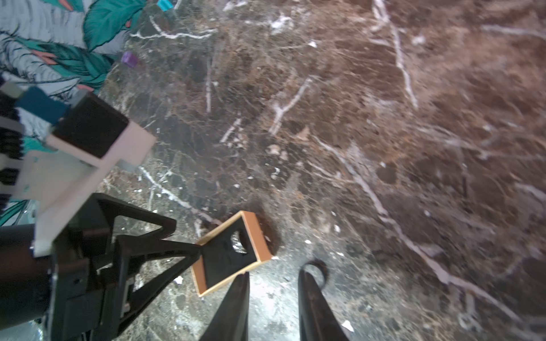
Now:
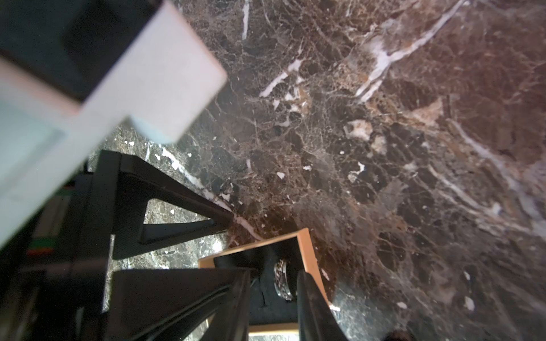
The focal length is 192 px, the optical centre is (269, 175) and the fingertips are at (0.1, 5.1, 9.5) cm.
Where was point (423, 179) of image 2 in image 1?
[306, 168]
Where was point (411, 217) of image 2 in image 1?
[304, 190]
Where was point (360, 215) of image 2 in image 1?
[280, 197]
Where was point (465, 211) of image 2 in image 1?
[326, 179]
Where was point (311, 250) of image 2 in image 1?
[255, 223]
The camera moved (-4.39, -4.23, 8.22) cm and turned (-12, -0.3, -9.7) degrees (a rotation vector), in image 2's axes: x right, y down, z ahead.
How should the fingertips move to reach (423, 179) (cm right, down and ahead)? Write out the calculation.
In image 1: (306, 168)
Lens distortion: small
Without the rotation = (306, 168) rotated by (12, 0.3, 9.7) degrees = (312, 134)
Parallax in x = 312 − 423 = -111 px
Pixels from centre = 312 − 269 = 43 px
Depth = (focal length × move right − pixels from centre × move ahead) ÷ parallax = (192 × (-4.39) − 43 × 8.22) ÷ (-111) = (-842.88 − 353.46) ÷ (-111) = -1196.34 ÷ (-111) = 10.8 cm
Right of the camera = (x − centre x) × depth ÷ focal length = (423 − 269) × 10.8 ÷ 192 = 8.7 cm
Down from the camera = (y − centre y) × depth ÷ focal length = (179 − 175) × 10.8 ÷ 192 = 0.2 cm
Offset = (right, down, depth) − fingertips = (8.7, 0.2, 10.8) − (0.1, 5.1, 9.5) = (8.6, -4.9, 1.3) cm
Would the fingertips close on that exact spot? no
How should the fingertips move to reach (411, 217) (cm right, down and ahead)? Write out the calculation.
In image 1: (304, 190)
Lens distortion: small
Without the rotation = (304, 190) rotated by (12, 0.3, 9.7) degrees = (305, 156)
Parallax in x = 305 − 411 = -106 px
Pixels from centre = 305 − 269 = 36 px
Depth = (focal length × move right − pixels from centre × move ahead) ÷ parallax = (192 × (-4.39) − 36 × 8.22) ÷ (-106) = (-842.88 − 295.92) ÷ (-106) = -1138.8 ÷ (-106) = 10.7 cm
Right of the camera ≈ 7.9 cm
Down from the camera ≈ 2.2 cm
Offset = (right, down, depth) − fingertips = (7.9, 2.2, 10.7) − (0.1, 5.1, 9.5) = (7.8, -2.9, 1.2) cm
Would the fingertips close on that exact spot? no
